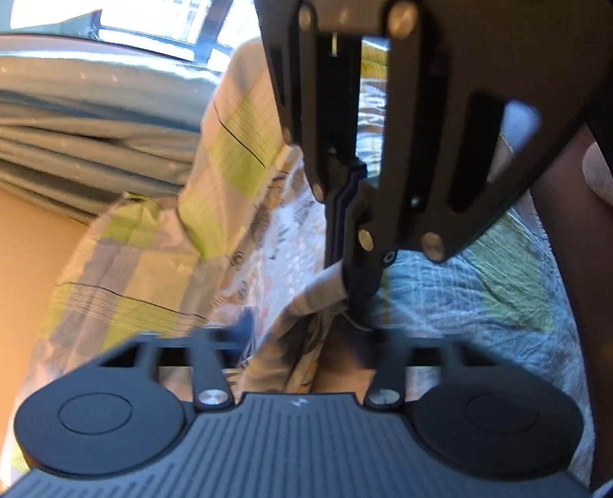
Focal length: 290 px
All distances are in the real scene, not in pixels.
(1) Measure how far the point at (x=187, y=105) and the point at (x=171, y=223) are from each other.
Solution: Looks like 30.2 cm.
(2) How far is the point at (x=187, y=105) from where the picture was taken?
Solution: It's 57.3 cm away.
(3) I want to know how far the point at (x=477, y=310) is from the point at (x=145, y=359).
Solution: Somewhere around 16.1 cm.
(4) Estimate how far the point at (x=286, y=67) lies from the point at (x=102, y=232) in the physical scene.
Solution: Around 77.5 cm, point to point.
